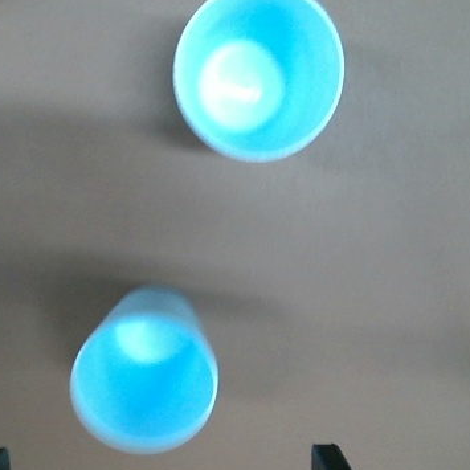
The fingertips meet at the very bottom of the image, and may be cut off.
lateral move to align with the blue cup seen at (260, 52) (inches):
right 1.9
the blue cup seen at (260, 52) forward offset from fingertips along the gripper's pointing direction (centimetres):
15.3
